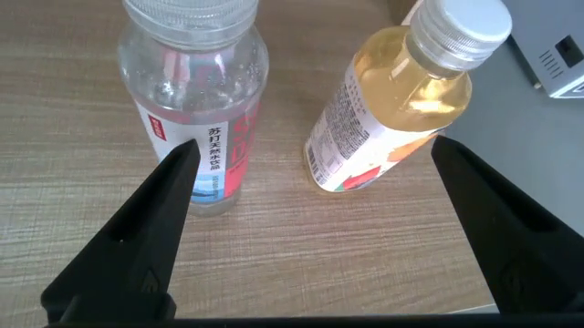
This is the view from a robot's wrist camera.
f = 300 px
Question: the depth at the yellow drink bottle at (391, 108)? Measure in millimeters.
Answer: Its depth is about 163 millimeters.

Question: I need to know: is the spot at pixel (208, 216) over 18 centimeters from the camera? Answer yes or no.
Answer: Yes.

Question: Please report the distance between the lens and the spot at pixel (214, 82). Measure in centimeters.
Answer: I'd say 10 centimeters.

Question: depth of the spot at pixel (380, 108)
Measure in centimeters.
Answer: It's 17 centimeters away.

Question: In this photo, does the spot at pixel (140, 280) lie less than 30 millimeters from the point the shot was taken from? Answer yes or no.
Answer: No.

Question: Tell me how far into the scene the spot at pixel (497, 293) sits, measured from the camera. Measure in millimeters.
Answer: 83 millimeters or so.

